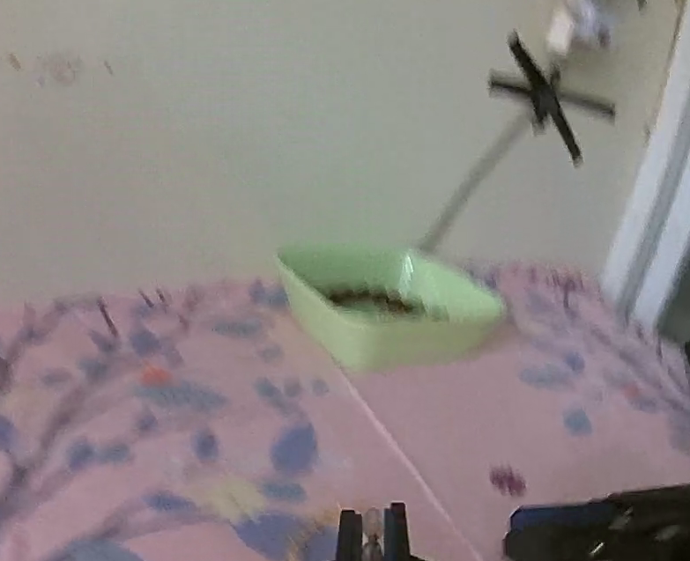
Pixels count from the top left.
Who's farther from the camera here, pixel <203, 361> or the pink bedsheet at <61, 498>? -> pixel <203, 361>
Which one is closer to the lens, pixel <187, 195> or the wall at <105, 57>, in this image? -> the wall at <105, 57>
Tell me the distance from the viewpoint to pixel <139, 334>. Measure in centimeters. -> 44 cm
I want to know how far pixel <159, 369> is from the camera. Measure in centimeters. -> 39 cm
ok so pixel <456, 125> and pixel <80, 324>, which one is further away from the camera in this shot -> pixel <456, 125>
